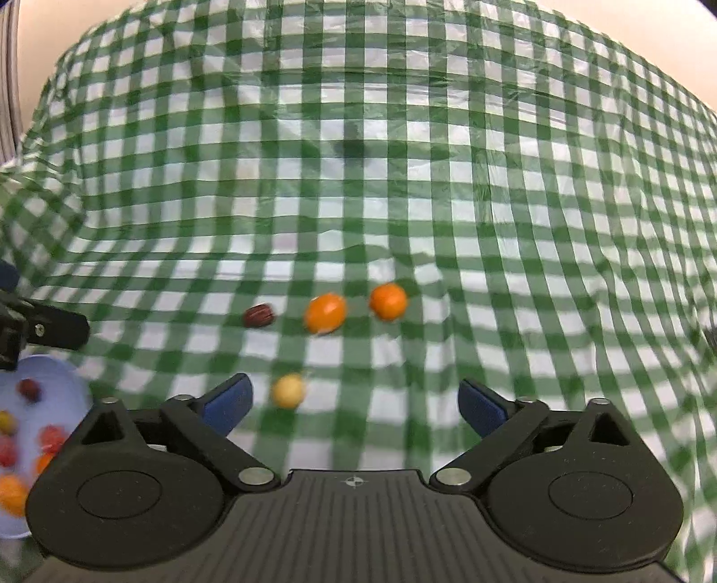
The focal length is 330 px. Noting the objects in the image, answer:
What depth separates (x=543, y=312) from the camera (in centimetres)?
34.4

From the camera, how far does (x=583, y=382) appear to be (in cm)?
27.1

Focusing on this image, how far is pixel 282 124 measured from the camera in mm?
417

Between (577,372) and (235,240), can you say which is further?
(235,240)

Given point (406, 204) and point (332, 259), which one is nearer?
point (332, 259)

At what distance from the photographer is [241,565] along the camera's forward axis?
0.034 m

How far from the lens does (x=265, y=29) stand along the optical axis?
1.171ft

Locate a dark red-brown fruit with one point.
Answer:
(259, 315)

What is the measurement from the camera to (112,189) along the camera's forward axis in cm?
41.4

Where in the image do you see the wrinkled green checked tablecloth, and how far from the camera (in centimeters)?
(403, 180), 43.9 centimeters

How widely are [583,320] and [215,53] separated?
0.617 meters

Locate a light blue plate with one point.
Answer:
[67, 390]

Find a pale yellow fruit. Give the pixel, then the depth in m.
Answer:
(288, 390), 0.247 m

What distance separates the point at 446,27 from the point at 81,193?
2.103 ft

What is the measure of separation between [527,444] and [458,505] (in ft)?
0.100

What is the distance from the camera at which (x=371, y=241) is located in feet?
1.380

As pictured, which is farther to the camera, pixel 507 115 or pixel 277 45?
pixel 507 115

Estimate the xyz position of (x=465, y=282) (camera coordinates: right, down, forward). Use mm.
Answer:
(127, -21, 378)

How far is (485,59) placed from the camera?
38.0 centimetres

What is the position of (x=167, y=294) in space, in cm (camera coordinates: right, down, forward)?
(-21.8, -0.6, 34.3)

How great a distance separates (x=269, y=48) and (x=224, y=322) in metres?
0.390
